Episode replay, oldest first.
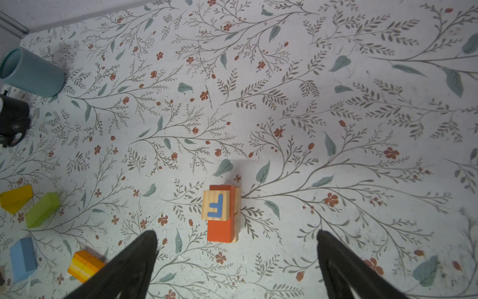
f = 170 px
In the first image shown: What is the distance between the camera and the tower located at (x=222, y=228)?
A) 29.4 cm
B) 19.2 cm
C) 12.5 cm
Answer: B
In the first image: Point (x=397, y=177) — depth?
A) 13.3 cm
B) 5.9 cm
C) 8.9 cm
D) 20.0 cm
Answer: D
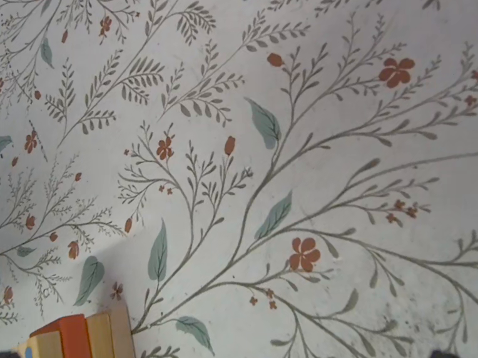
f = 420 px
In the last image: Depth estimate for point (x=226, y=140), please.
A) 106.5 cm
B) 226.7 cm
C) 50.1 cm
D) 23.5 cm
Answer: D
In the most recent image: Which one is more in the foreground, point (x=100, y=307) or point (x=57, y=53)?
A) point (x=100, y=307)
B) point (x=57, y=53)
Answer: A
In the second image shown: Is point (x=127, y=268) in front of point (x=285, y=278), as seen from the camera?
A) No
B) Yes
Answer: A
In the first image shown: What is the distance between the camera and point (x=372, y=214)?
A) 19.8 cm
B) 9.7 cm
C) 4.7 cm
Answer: A
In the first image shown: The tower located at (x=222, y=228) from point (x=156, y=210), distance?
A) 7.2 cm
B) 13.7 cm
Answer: B
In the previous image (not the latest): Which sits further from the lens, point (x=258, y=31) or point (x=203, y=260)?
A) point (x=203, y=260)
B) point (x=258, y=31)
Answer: B
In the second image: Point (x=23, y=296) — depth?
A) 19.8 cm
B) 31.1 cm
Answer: B
